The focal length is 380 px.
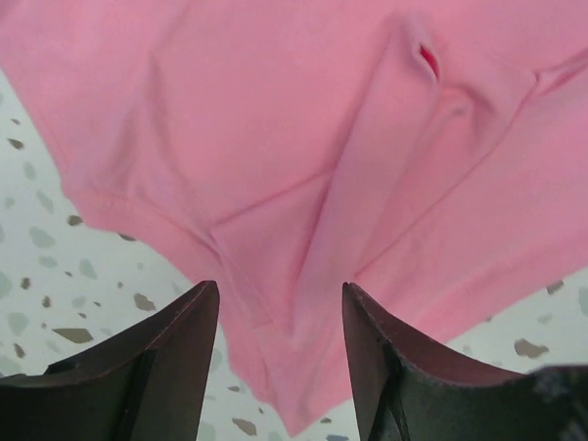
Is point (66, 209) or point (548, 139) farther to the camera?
point (66, 209)

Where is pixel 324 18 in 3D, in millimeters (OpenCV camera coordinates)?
(16, -104, 195)

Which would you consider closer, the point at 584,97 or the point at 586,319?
the point at 584,97

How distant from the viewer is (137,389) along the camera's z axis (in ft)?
0.236

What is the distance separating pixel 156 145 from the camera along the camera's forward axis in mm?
230

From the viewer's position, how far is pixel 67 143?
0.240 metres

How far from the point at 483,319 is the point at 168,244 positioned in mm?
202

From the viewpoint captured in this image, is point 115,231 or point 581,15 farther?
point 115,231

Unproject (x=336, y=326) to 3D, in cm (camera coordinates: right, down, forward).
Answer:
(2.7, 6.8, 24.4)

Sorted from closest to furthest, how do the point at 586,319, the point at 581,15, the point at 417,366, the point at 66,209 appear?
the point at 417,366 → the point at 581,15 → the point at 586,319 → the point at 66,209

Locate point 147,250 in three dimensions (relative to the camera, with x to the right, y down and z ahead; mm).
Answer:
(-97, 20, 253)

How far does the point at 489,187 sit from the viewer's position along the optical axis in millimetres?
204

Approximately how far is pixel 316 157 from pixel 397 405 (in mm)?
162

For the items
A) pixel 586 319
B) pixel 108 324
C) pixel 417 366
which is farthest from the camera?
pixel 108 324

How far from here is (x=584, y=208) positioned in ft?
0.652

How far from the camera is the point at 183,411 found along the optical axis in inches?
4.01

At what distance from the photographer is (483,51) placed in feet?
0.612

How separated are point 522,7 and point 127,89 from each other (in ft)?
0.696

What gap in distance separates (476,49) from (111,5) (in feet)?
0.644

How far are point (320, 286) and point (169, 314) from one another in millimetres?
141

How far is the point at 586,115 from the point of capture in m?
0.186

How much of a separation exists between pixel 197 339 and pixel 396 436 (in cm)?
6.6

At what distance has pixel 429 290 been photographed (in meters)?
0.226
